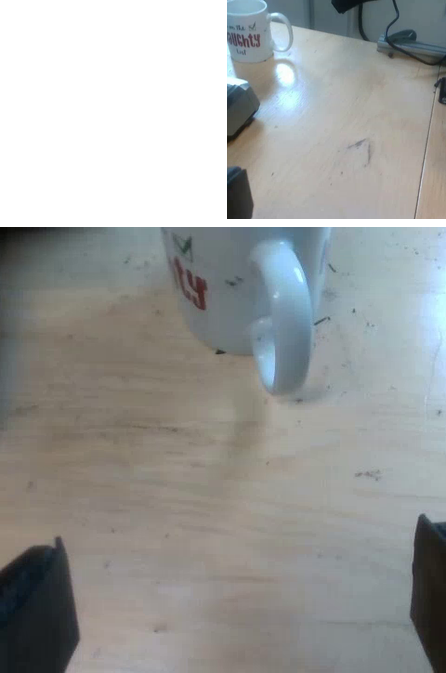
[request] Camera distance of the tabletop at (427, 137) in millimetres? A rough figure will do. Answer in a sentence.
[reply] It's 406 mm away.
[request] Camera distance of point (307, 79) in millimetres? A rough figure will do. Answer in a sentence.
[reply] It's 515 mm away.
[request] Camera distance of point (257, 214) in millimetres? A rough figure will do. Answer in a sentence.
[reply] It's 310 mm away.
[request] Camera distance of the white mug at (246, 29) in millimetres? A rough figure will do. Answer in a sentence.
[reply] It's 513 mm away.
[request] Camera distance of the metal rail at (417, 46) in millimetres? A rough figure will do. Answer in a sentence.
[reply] It's 584 mm away.
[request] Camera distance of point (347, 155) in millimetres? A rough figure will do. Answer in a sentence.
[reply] It's 376 mm away.
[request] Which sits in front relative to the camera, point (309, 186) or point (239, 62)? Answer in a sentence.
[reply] That would be point (309, 186).
